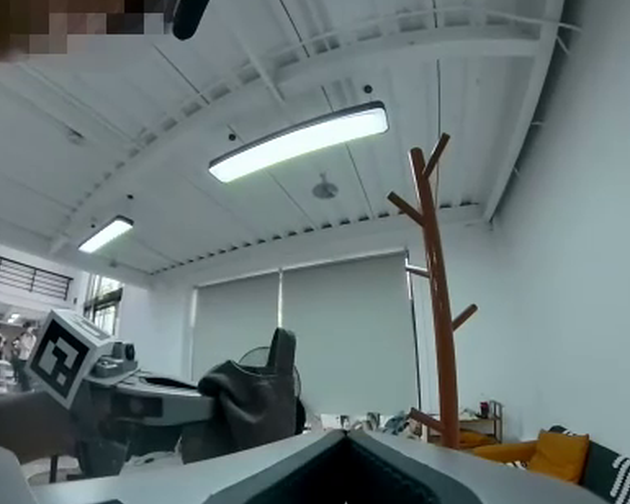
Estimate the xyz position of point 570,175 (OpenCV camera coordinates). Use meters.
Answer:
(1.507, -0.566, 1.054)

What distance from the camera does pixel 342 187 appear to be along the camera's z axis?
246.7cm

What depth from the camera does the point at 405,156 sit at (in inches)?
80.16

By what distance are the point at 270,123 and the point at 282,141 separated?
16.66 inches

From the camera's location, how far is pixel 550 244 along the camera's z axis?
1324mm

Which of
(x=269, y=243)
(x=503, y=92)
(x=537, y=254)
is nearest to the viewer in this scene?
(x=503, y=92)

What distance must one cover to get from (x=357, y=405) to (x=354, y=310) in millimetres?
1104

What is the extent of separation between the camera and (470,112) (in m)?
1.54

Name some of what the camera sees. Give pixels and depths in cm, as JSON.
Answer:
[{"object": "rack", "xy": [442, 311], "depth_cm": 38.1}]

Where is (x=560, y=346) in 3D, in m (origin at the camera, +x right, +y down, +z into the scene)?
(1.671, 0.569, 1.107)

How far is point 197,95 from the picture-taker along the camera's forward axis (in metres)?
1.55

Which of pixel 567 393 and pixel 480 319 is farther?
pixel 480 319

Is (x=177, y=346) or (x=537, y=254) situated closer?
(x=537, y=254)

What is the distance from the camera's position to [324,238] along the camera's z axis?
3163mm

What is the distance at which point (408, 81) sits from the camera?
1434 mm

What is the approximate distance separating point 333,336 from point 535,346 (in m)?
2.12

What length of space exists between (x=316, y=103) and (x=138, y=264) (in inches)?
158.28

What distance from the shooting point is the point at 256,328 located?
3284 millimetres
